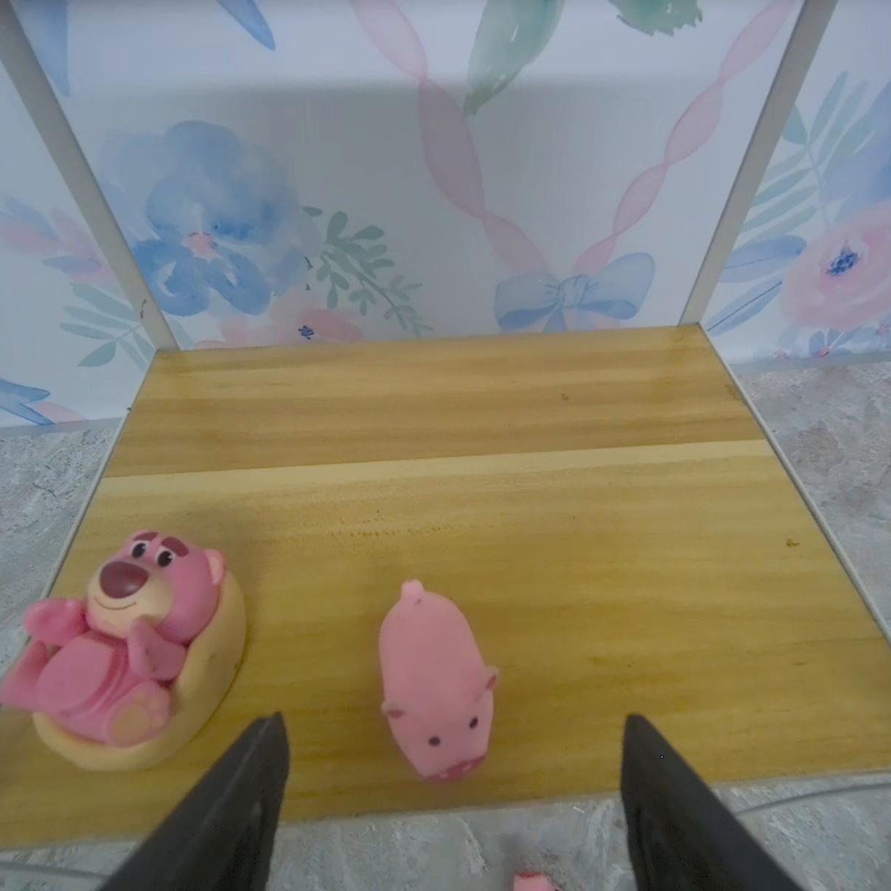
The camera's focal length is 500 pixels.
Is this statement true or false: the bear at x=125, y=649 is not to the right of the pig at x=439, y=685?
true
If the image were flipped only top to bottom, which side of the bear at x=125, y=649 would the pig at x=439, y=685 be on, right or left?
right
